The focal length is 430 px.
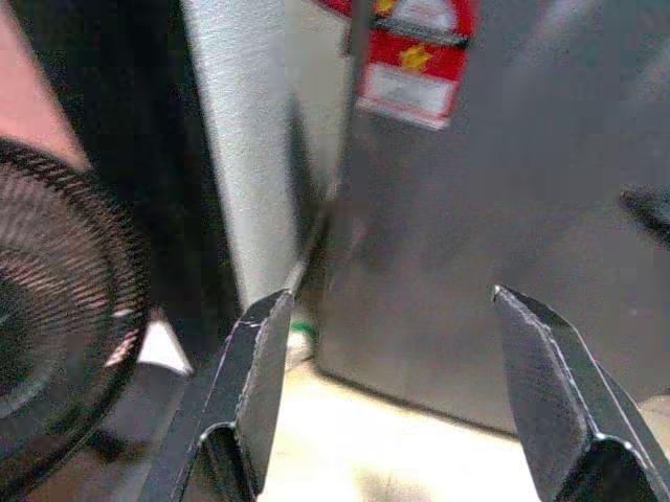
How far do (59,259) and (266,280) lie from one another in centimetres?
34.9

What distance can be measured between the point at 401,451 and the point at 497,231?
0.532 metres

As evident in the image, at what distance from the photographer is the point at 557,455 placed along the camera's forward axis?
0.077 meters

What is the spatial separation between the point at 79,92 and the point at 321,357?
569 mm

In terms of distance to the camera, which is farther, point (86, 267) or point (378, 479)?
point (378, 479)

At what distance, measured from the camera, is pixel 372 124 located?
380mm

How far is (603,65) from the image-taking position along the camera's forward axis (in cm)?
29.1

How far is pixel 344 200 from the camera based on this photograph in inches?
18.28

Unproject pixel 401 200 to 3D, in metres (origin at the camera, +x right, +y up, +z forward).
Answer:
(0.064, 0.051, 0.432)

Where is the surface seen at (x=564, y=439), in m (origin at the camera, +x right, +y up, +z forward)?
(0.040, -0.033, 0.074)

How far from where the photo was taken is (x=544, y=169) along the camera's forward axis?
0.360 metres

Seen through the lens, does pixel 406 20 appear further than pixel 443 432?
No

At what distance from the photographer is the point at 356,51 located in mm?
345

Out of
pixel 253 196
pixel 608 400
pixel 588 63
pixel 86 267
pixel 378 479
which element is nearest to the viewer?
pixel 608 400

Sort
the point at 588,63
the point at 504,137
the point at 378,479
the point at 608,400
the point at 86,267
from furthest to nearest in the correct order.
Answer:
the point at 378,479 → the point at 86,267 → the point at 504,137 → the point at 588,63 → the point at 608,400

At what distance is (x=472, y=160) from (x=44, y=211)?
1.305 ft

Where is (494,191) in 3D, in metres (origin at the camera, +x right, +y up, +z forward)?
(0.144, 0.054, 0.391)

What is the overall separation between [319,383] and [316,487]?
0.190 metres

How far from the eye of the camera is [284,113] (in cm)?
57.6

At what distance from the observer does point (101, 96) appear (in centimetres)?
34.8

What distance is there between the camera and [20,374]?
403 mm

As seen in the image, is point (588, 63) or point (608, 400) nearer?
point (608, 400)

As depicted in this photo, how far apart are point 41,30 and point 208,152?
146 millimetres
